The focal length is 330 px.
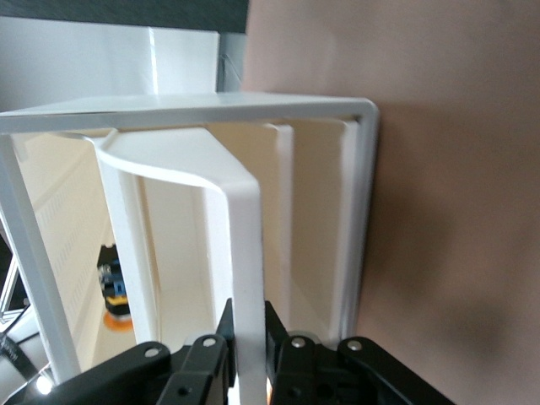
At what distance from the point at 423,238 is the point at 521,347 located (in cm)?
9.3

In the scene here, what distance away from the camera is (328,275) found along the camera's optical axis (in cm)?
36.9

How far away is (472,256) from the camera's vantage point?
220mm

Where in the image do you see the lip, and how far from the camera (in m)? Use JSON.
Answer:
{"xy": [240, 254], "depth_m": 0.122}

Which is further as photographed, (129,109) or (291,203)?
(291,203)

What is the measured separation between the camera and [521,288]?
7.53 inches

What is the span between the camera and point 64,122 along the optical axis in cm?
20.7

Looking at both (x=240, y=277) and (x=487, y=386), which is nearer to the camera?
(x=240, y=277)

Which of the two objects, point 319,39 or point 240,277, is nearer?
point 240,277

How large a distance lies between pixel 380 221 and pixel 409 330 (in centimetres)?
10.0

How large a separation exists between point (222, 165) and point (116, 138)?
0.327ft

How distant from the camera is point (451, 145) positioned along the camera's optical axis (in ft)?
0.747

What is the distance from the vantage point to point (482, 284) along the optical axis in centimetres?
21.5

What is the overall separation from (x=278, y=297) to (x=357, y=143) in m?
0.176

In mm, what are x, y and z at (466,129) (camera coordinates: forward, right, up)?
(216, 129, 51)

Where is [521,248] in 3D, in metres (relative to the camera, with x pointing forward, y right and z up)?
(0.189, 0.145, -0.025)

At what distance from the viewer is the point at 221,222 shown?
121mm

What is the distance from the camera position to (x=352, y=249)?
1.089 feet
